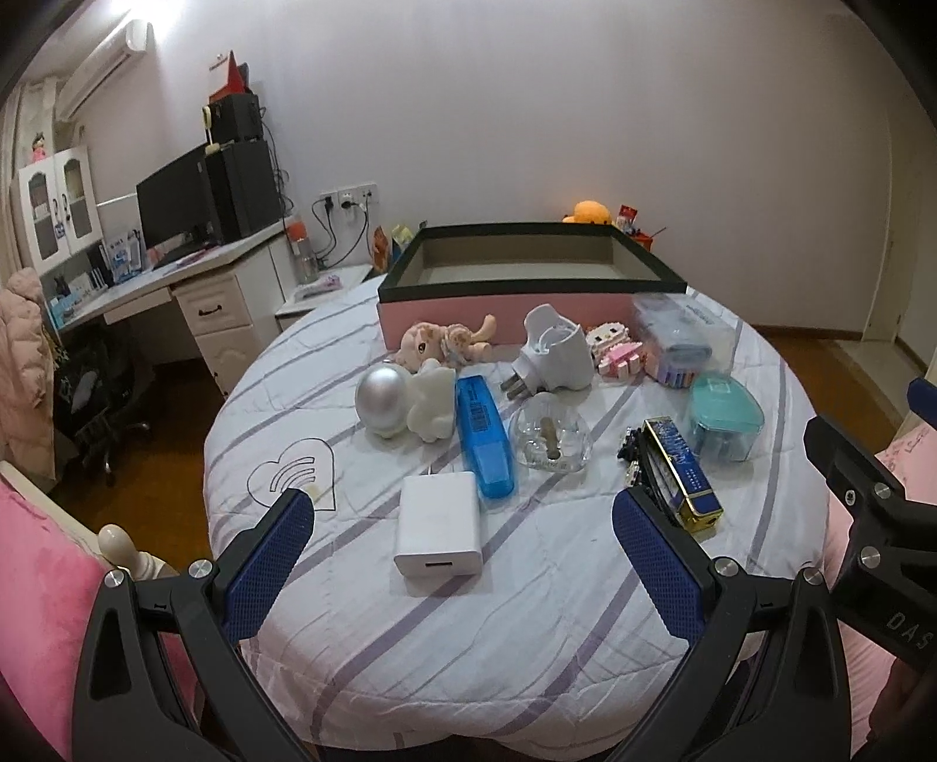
Compared with the black hair clip, which side edge of the frame is the pink plush closer to, left or right?
=> Left.
If a robot asked for the leftmost of the white charger block at (437, 531) and the pink block toy at (615, 349) picked the white charger block at (437, 531), did it make a mistake?
=> No.
Would 'it's to the left of the blue-gold harmonica' be a correct hint for locating the white charger block at (437, 531) in this photo?
=> Yes.
After mirroring the image left-to-right, would the pink plush sit to the left or right of the black hair clip?
=> Right.
Suppose the image is mirrored across its vertical midline. Is the teal box at (724, 419) then right or left of centre?
=> Left.
